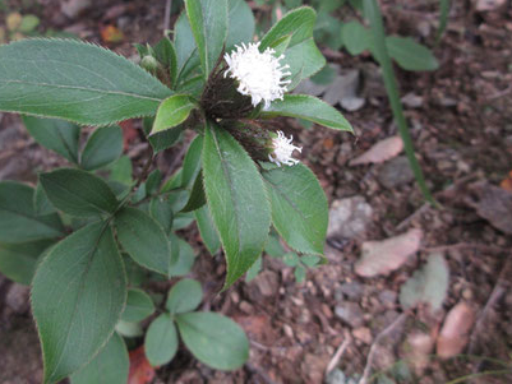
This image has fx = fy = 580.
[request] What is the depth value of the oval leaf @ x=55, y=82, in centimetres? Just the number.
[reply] 21.6
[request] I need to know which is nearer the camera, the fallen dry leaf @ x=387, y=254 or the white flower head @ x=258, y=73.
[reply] white flower head
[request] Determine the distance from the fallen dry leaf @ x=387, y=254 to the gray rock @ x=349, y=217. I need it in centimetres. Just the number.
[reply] 3.5
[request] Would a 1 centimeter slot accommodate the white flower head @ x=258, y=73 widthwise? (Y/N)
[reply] N.
